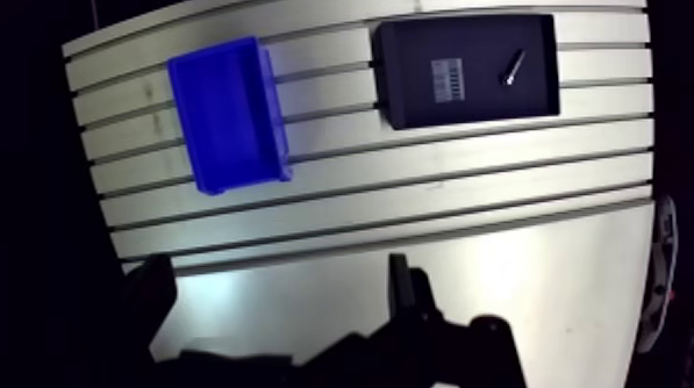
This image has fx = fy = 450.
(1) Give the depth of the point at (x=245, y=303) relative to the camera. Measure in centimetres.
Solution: 59.7 centimetres.
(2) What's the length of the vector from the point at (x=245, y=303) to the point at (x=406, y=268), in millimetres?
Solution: 492 millimetres.
